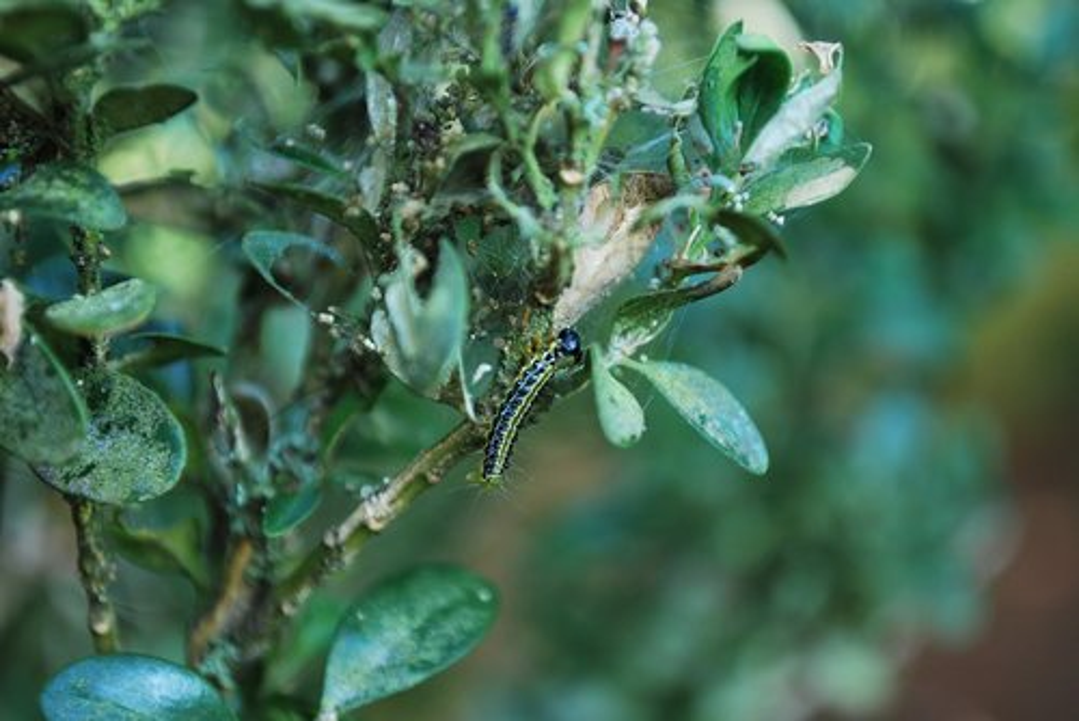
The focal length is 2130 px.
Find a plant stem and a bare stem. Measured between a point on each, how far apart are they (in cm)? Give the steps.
Plant stem: at (80, 506), depth ≈ 27.6 cm
Bare stem: at (374, 517), depth ≈ 28.3 cm
Gap across the image ≈ 3.8 cm
Depth gap = 28.3 - 27.6 = 0.7 cm
Total distance = sqrt(gap across the image^2 + depth gap^2) = sqrt(3.8^2 + 0.7^2) = 3.9 cm
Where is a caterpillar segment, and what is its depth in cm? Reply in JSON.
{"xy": [525, 402], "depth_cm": 26.7}
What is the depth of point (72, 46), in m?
0.242
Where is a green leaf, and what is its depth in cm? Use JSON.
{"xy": [424, 322], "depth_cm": 24.5}
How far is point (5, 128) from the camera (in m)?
0.263
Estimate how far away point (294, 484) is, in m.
0.308
